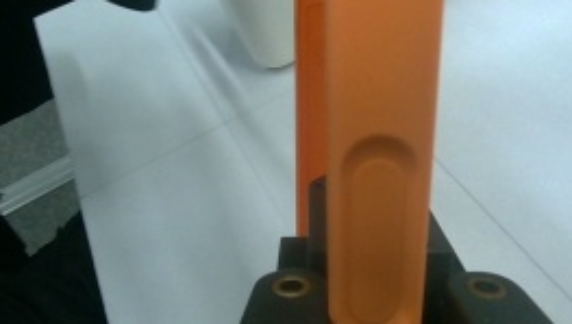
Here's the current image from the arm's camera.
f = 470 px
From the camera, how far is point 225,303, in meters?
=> 0.243 m
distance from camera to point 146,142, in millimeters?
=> 332 mm
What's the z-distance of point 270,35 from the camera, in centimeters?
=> 31.9 cm
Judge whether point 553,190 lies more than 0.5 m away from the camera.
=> no
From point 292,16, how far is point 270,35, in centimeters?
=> 2.0 cm
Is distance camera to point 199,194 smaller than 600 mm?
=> yes
